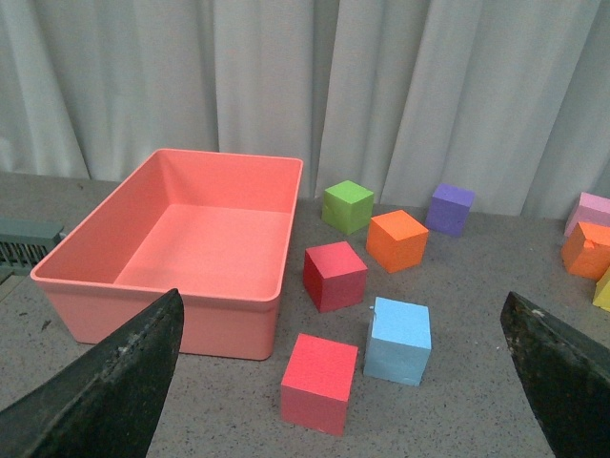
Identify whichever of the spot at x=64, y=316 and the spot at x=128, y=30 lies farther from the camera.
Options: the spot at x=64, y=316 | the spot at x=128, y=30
the spot at x=128, y=30
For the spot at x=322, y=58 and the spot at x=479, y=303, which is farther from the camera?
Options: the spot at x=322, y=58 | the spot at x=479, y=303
the spot at x=322, y=58
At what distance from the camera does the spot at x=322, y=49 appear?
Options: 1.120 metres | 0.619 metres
0.619 metres
